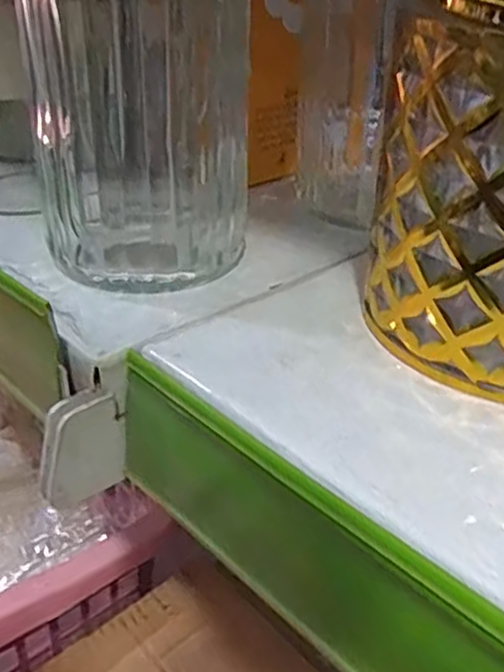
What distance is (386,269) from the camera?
0.688ft

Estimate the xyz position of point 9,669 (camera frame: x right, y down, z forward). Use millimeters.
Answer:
(-147, 203, 431)

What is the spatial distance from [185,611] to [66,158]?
0.309 metres

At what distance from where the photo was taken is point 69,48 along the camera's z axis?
0.670 feet

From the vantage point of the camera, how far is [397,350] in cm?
21.1

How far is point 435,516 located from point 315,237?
0.159 m

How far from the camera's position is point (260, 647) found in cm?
41.8

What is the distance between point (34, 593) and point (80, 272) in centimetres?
23.0

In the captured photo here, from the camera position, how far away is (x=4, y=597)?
1.293 ft

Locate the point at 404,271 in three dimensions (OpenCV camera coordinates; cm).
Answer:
(4.4, -1.9, 20.2)

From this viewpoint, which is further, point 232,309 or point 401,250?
point 232,309

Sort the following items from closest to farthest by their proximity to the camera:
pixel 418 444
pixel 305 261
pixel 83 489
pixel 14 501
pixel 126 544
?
pixel 418 444 → pixel 83 489 → pixel 305 261 → pixel 126 544 → pixel 14 501

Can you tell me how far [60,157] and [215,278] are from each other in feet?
0.224

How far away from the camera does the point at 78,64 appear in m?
0.207

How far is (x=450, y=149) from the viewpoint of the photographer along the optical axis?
17.5 centimetres

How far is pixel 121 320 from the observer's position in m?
0.233

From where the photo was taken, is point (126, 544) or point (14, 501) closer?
point (126, 544)

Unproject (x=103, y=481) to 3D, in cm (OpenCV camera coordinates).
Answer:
(-4.7, 4.6, 22.4)

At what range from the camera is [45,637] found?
0.448 meters

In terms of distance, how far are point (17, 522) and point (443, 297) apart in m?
0.460

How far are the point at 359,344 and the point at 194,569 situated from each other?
301 millimetres

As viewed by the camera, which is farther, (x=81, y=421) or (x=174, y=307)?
(x=174, y=307)

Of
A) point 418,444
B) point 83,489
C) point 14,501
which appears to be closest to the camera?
point 418,444
